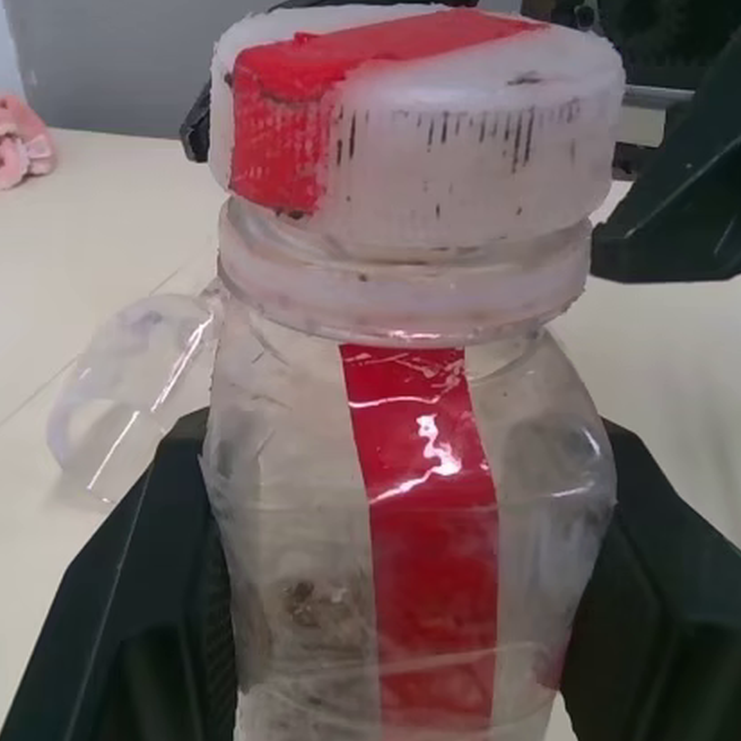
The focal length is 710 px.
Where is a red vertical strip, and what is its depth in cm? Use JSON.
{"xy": [431, 533], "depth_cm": 6.1}
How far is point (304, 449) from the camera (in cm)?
6.3
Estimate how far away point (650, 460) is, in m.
0.071
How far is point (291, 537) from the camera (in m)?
0.064
